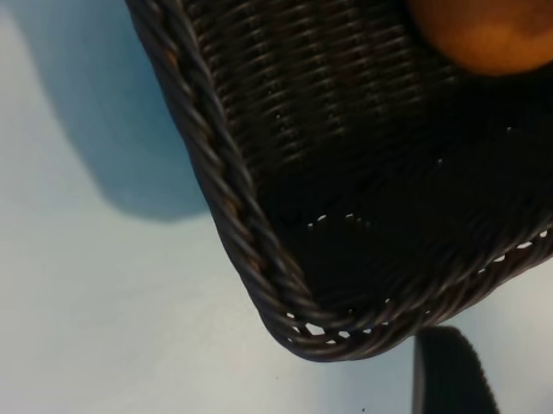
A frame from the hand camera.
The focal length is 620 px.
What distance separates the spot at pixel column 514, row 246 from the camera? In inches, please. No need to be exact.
7
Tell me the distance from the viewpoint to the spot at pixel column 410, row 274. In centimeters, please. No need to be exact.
18
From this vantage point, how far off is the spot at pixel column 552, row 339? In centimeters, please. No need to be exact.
28
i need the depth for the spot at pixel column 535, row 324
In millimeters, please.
271
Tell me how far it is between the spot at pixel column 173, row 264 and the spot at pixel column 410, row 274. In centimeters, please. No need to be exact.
8
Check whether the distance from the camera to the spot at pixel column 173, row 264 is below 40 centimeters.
yes
